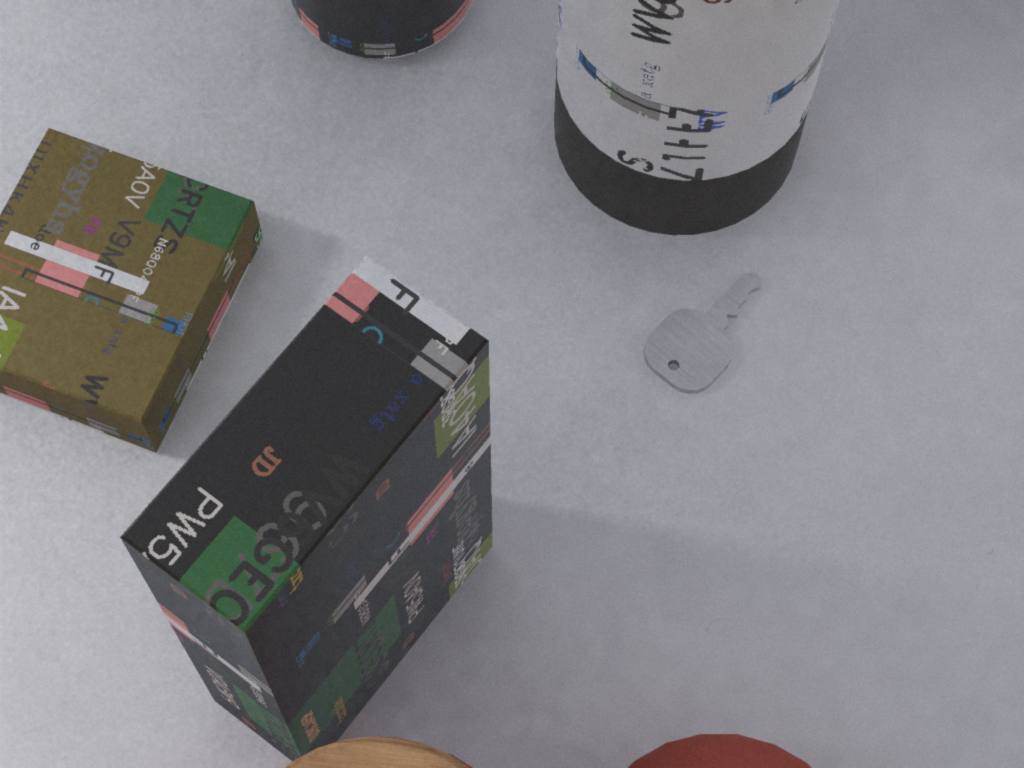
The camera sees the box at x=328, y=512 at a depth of 46.8 centimetres.
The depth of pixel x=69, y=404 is 63.9 centimetres.
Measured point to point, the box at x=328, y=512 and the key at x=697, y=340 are 22.8 centimetres apart.
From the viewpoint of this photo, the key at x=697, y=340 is 66.5 centimetres away.
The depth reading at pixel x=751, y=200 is 67.5 centimetres.
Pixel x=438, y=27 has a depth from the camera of 69.9 centimetres.
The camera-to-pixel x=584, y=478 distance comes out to 64.9 centimetres.
